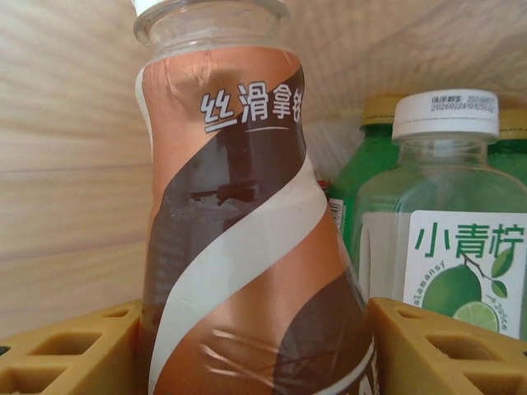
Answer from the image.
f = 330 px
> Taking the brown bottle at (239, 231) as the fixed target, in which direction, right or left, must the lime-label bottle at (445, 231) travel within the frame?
left
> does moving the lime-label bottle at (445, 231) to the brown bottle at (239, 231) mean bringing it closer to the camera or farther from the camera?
closer
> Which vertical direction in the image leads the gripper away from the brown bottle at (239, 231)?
down
